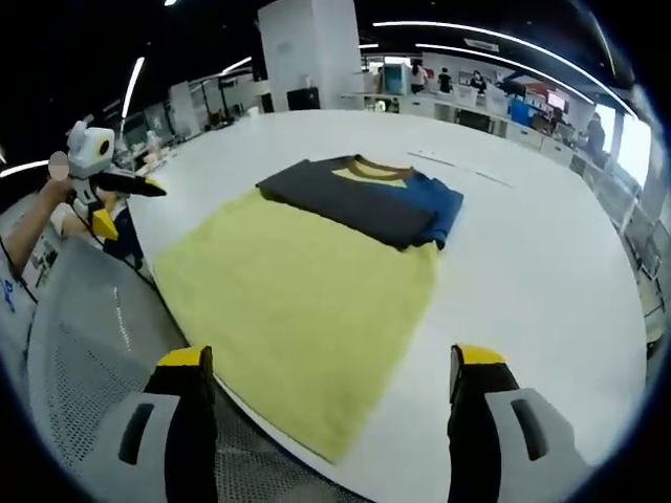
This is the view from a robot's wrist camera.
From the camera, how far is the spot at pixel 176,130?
I'd estimate 4.262 meters.
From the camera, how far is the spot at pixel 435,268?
I'd estimate 0.225 meters.
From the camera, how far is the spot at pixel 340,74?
I'd estimate 2.331 meters.
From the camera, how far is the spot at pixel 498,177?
I'd estimate 0.386 meters.
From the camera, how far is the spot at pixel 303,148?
I'd estimate 0.581 meters.
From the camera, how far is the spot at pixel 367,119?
I'd estimate 0.819 meters.
